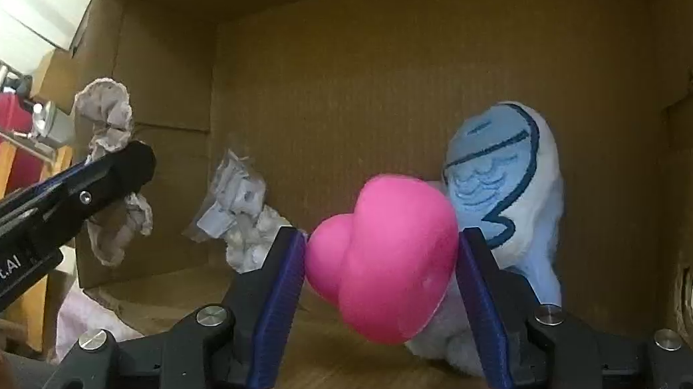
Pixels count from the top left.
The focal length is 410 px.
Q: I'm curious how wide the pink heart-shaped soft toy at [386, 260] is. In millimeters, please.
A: Approximately 41 mm.
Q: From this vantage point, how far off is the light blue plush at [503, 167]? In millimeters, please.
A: Somewhere near 129 mm.
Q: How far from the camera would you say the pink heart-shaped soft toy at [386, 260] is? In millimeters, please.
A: Its depth is about 93 mm.
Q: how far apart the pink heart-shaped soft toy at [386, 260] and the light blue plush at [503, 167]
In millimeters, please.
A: They're about 56 mm apart.
